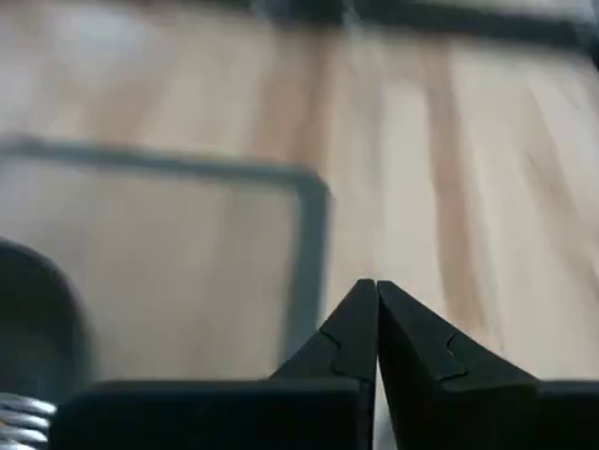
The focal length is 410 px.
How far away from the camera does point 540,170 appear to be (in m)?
0.371

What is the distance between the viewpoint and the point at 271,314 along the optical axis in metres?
0.289

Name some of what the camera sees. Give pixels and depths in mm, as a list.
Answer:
- bowl [0, 326]: 248 mm

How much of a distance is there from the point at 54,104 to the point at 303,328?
337 millimetres

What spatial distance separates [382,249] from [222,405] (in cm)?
29.4

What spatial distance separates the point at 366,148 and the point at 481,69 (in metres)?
0.209

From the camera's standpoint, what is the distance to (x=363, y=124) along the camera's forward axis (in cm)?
40.7

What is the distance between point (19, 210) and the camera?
13.42 inches

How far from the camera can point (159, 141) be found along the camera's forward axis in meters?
0.388

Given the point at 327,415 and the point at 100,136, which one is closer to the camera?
the point at 327,415

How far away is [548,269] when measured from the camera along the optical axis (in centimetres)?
30.8

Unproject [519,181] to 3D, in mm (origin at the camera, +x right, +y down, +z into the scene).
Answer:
(209, -41, 363)

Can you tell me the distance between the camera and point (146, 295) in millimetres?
298

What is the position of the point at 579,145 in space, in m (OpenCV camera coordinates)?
(0.294, -0.083, 0.393)

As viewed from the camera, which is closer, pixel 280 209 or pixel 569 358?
pixel 569 358

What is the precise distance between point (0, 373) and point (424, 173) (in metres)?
0.341

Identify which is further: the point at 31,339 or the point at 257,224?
the point at 257,224

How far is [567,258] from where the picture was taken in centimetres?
31.4
